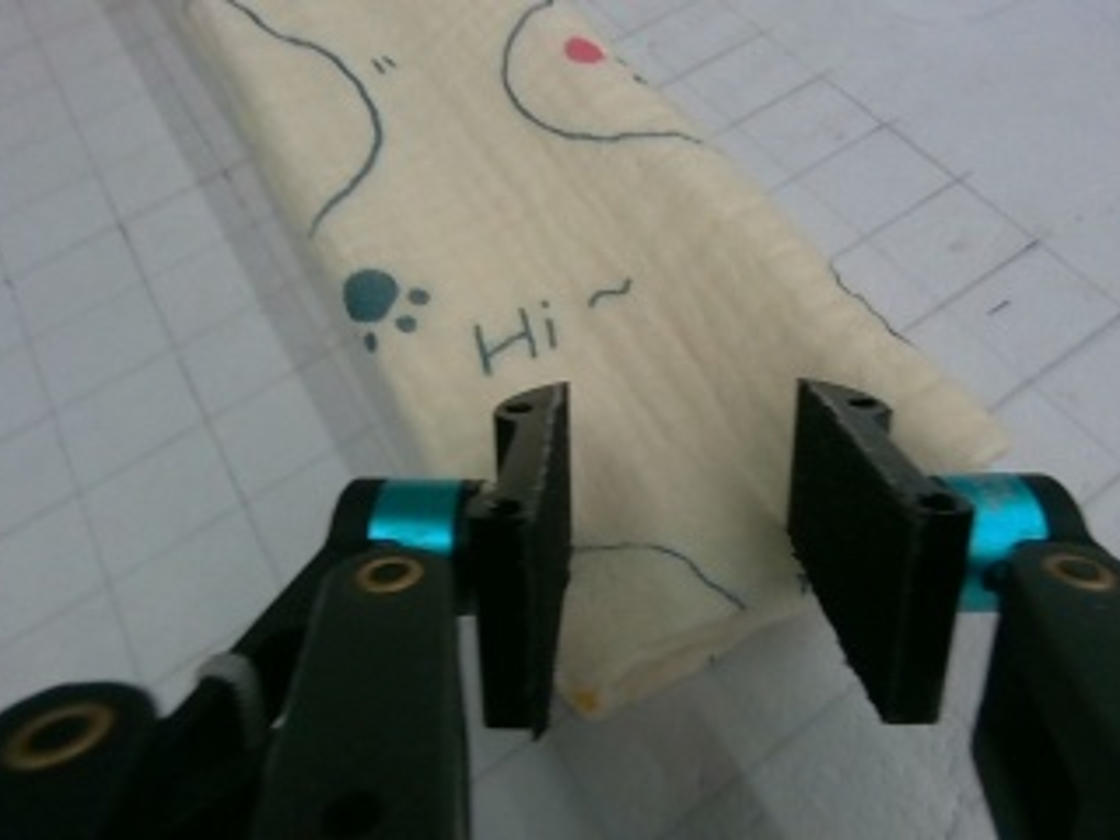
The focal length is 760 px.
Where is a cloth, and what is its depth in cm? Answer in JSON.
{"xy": [551, 246], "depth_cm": 13.2}
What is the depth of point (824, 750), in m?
0.102
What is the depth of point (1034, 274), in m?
0.136
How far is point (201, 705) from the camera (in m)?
0.060
